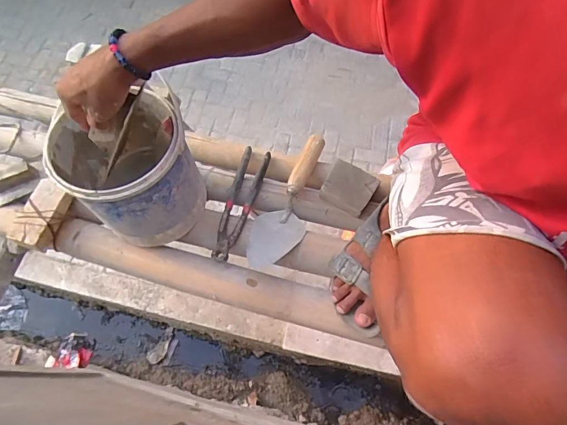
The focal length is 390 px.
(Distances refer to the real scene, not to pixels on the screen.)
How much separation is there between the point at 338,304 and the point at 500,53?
444 mm

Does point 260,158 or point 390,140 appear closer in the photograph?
point 260,158

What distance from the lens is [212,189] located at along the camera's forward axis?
0.698 m

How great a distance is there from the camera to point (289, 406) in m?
2.014

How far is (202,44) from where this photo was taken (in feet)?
1.372

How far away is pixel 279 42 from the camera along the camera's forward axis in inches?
17.14

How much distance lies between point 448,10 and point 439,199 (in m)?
0.154

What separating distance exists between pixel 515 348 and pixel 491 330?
1.5 cm

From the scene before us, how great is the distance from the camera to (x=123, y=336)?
7.069ft

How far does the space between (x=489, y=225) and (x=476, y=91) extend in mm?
98

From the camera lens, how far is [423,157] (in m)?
0.433

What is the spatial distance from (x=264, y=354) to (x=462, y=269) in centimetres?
197.2

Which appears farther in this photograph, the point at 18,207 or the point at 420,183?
the point at 18,207

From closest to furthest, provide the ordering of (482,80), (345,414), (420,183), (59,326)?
1. (482,80)
2. (420,183)
3. (345,414)
4. (59,326)

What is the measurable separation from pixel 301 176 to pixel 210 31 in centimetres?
29.5

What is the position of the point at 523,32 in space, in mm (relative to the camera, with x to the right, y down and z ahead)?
(123, -92, 197)

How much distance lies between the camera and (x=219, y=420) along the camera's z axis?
1373 mm

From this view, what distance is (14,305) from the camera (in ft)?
7.179

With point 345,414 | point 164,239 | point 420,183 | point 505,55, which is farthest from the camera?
point 345,414

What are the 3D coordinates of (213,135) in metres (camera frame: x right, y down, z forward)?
(-0.409, -0.451, 2.291)

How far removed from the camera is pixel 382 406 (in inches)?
79.07

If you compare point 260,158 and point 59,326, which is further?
point 59,326

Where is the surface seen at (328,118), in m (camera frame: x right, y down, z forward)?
(0.269, -0.557, 2.299)
